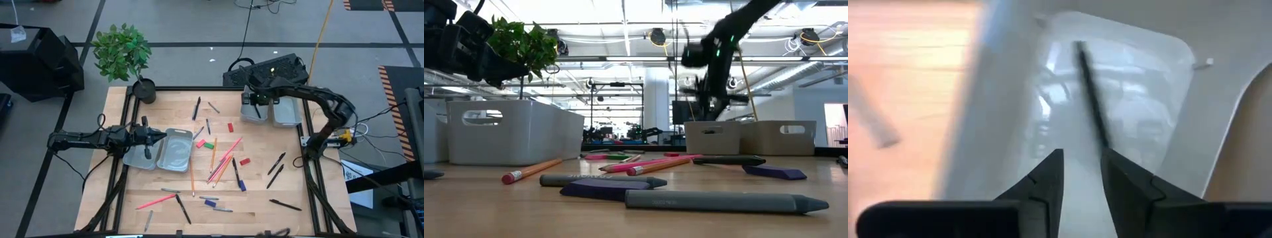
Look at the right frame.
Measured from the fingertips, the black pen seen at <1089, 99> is 75 millimeters away.
